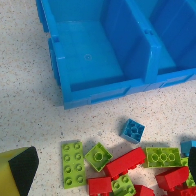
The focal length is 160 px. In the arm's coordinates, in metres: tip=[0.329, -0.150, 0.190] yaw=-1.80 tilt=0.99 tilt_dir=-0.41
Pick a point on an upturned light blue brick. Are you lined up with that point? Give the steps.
Upturned light blue brick: at (132, 130)
Where the gripper would land if lowered straight down: (82, 172)
Gap right in the image ~ 0.081 m
Gap up in the image ~ 0.069 m
Image right, in the arm's axes = (cos(yaw), sin(yaw)) = (cos(-1.80), sin(-1.80)) = (-0.227, -0.974)
Image up, in the arm's axes = (-sin(yaw), cos(yaw)) = (0.974, -0.227)
Move = gap right * image right + gap up * image up = 0.081 * (-0.227, -0.974) + 0.069 * (0.974, -0.227) = (0.049, -0.095) m
Target = tip + move = (0.329, -0.150) + (0.049, -0.095) = (0.378, -0.245) m
Length of the move = sqrt(0.049**2 + (-0.095)**2) = 0.107 m
Lined up (within 0.02 m)? 0.107 >= 0.02, so no
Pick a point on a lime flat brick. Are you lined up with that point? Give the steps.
Lime flat brick: at (72, 163)
Where the gripper would land if lowered straight down: (82, 172)
Gap right in the image ~ -0.016 m
Gap up in the image ~ 0.012 m
Image right, in the arm's axes = (cos(yaw), sin(yaw)) = (cos(-1.80), sin(-1.80)) = (-0.227, -0.974)
Image up, in the arm's axes = (-sin(yaw), cos(yaw)) = (0.974, -0.227)
Move = gap right * image right + gap up * image up = -0.016 * (-0.227, -0.974) + 0.012 * (0.974, -0.227) = (0.015, 0.013) m
Target = tip + move = (0.329, -0.150) + (0.015, 0.013) = (0.344, -0.137) m
Length of the move = sqrt(0.015**2 + 0.013**2) = 0.01985 m
Lined up (within 0.02 m)? 0.01985 < 0.02, so yes
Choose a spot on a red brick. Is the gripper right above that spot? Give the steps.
Red brick: at (125, 162)
Where the gripper would land if lowered straight down: (82, 172)
Gap right in the image ~ 0.060 m
Gap up in the image ~ 0.014 m
Image right, in the arm's axes = (cos(yaw), sin(yaw)) = (cos(-1.80), sin(-1.80)) = (-0.227, -0.974)
Image up, in the arm's axes = (-sin(yaw), cos(yaw)) = (0.974, -0.227)
Move = gap right * image right + gap up * image up = 0.060 * (-0.227, -0.974) + 0.014 * (0.974, -0.227) = (0.000, -0.062) m
Target = tip + move = (0.329, -0.150) + (0.000, -0.062) = (0.329, -0.212) m
Length of the move = sqrt(0.000**2 + (-0.062)**2) = 0.062 m
Lined up (within 0.02 m)? 0.062 >= 0.02, so no
